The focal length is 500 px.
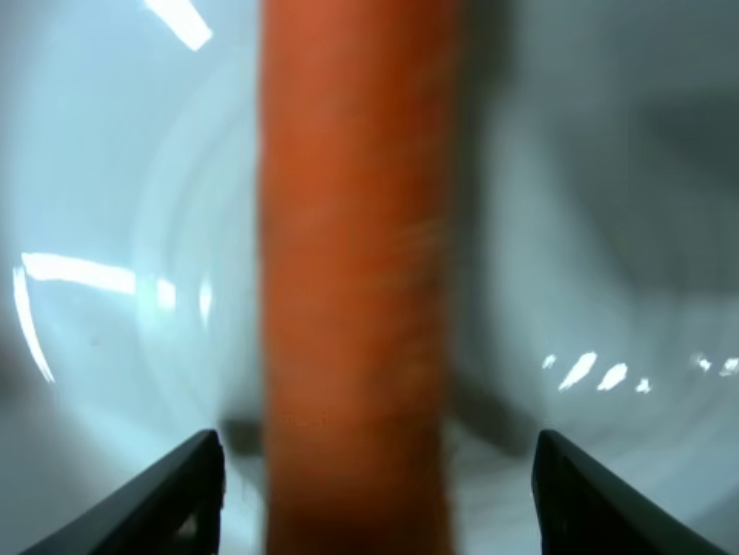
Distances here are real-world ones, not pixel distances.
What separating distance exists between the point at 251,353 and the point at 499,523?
71 mm

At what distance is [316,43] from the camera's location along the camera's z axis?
0.065 metres

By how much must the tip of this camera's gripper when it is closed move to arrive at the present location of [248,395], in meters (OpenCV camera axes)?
(-0.026, -0.011, 0.005)

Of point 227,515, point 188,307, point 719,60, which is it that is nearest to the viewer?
point 719,60

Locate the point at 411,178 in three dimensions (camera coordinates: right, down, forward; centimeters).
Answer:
(0.6, -1.4, 7.2)

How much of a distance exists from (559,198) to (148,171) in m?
0.065

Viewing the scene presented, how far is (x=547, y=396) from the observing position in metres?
0.098

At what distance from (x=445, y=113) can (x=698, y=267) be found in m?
0.052

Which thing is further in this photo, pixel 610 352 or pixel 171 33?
pixel 610 352

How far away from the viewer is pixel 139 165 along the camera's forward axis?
0.257ft

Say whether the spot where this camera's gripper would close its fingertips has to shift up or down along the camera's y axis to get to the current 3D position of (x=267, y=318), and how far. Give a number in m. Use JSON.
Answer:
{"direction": "up", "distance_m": 0.027}

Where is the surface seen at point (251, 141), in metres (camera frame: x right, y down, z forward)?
(-0.018, -0.021, 0.076)

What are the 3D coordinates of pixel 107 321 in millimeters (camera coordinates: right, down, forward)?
(-48, 8, 92)

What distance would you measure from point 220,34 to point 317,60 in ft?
0.050

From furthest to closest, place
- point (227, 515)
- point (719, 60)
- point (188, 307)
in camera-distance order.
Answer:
point (227, 515) → point (188, 307) → point (719, 60)

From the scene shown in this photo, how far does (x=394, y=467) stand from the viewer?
86mm

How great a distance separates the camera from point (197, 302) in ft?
0.294

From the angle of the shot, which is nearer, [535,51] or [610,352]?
[535,51]

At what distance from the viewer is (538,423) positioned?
0.101m

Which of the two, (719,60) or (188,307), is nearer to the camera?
(719,60)

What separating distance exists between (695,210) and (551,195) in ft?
0.078

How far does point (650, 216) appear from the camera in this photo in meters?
0.080

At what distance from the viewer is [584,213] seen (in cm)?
8.0

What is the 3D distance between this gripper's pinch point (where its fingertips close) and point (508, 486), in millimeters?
35

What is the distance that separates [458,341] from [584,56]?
0.166ft

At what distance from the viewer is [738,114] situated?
2.83 inches

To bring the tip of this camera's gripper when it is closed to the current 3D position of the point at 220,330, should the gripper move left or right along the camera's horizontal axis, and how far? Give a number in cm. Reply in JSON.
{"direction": "left", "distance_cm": 2.9}
